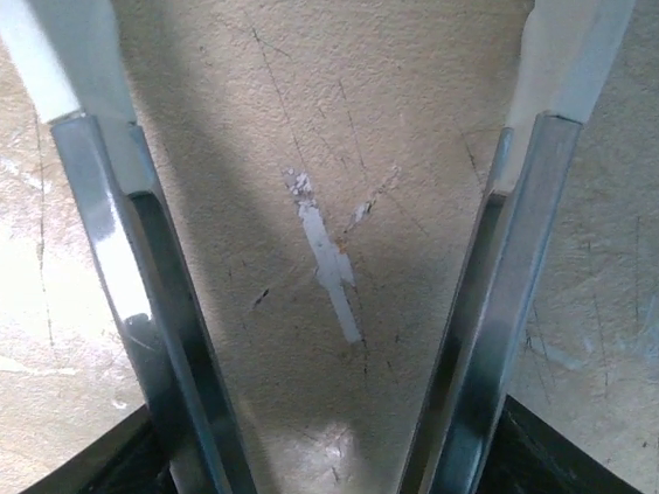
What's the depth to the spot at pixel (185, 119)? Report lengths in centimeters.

8.9 centimetres

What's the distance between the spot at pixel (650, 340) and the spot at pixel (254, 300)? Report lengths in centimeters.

9.1 centimetres

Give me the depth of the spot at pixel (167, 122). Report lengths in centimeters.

8.9 centimetres

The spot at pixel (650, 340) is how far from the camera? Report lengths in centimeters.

10.5 centimetres

